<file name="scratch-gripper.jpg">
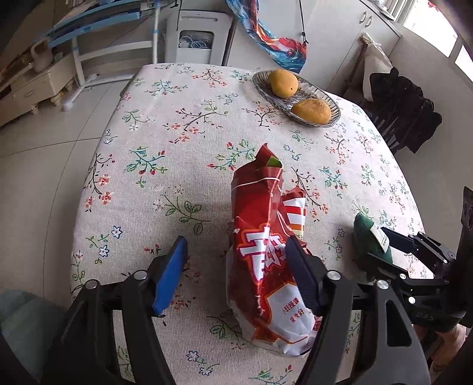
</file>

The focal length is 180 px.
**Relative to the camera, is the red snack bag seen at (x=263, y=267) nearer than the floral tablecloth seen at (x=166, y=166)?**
yes

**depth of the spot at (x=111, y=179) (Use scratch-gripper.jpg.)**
approximately 12.9 cm

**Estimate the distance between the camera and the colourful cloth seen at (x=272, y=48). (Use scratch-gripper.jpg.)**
approximately 78.9 cm

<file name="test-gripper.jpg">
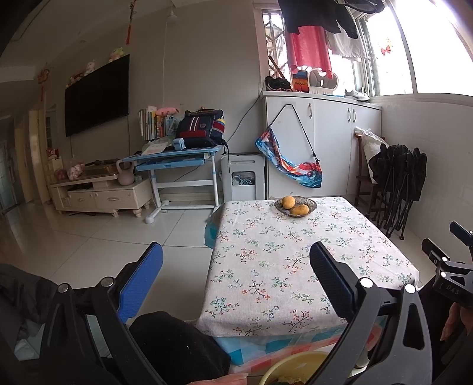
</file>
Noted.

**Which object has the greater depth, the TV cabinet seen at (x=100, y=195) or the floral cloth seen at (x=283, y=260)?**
the TV cabinet

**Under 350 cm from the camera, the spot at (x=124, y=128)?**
yes

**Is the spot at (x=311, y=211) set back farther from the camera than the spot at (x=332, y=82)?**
no

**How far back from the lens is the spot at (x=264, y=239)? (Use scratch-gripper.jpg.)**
approximately 9.3 cm

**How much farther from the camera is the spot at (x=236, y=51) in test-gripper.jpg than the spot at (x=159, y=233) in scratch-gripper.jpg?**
122.0 cm

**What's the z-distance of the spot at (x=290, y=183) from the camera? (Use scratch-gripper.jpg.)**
approximately 17.2 cm

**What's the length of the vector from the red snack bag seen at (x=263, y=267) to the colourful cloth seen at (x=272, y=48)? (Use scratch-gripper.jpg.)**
approximately 113.0 cm

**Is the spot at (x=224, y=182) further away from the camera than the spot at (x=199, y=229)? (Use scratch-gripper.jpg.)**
yes

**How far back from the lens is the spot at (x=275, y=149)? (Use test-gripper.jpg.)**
approximately 138.5 cm

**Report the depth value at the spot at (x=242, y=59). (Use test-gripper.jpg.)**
approximately 137.0 cm

